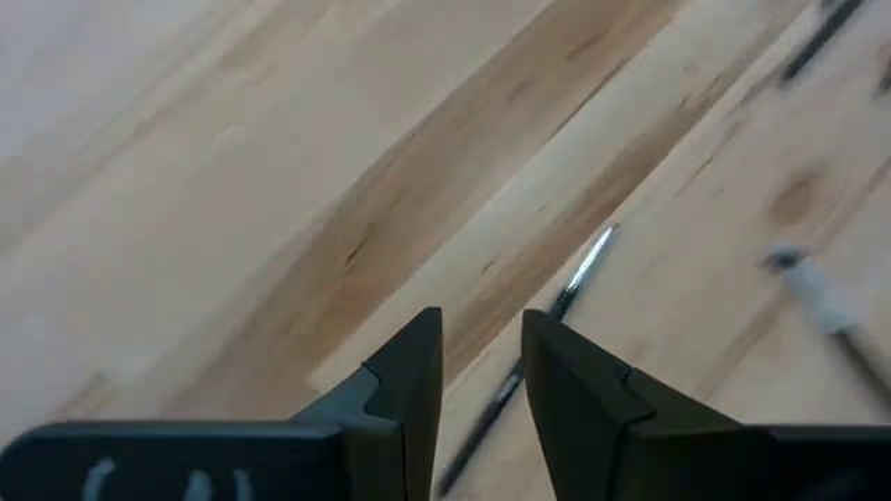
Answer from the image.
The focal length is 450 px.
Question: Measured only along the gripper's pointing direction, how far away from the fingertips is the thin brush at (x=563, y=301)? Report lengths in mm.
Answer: 83 mm.

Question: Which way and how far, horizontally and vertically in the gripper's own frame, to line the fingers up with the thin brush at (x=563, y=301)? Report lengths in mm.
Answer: Right by 40 mm and down by 31 mm.

